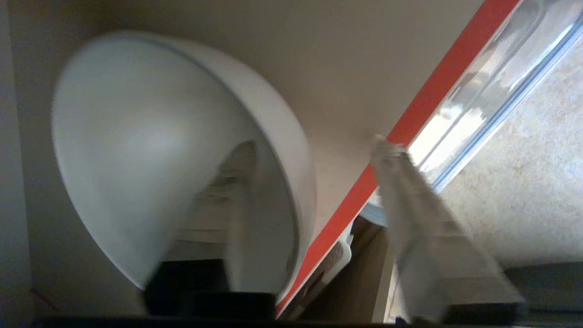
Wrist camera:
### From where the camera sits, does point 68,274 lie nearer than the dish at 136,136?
No.

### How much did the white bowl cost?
Can't tell from the photo

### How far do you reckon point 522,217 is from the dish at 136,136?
Measured in 3D, the distance from point 522,217 to the dish at 136,136 is 671 mm.

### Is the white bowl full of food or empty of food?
Empty of food

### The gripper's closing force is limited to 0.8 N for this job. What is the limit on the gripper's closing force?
The closing force is limited to 0.8 N.

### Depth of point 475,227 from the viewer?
Measured from the camera, point 475,227 is 599 mm away.

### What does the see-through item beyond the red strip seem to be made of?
Clear plastic, it seems

